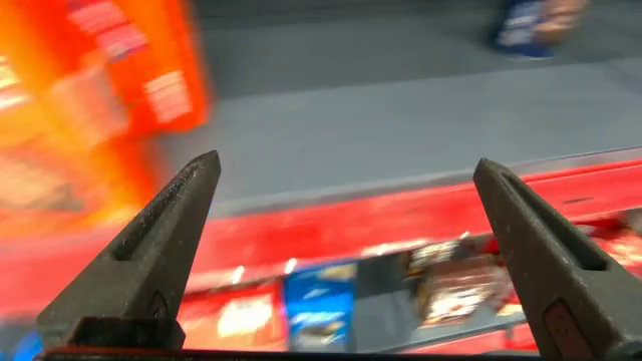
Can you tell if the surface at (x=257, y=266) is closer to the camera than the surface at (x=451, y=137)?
yes

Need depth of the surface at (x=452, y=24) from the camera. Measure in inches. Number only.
15.8

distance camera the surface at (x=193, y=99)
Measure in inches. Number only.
9.5

